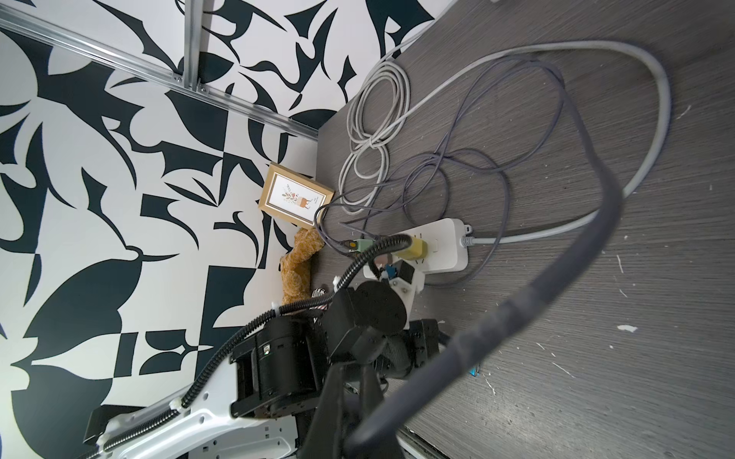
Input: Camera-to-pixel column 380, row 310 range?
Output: 24.4 centimetres
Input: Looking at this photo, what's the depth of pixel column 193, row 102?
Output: 75.1 centimetres
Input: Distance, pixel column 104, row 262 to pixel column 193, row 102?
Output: 46.0 centimetres
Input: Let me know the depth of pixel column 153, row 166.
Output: 68.3 centimetres
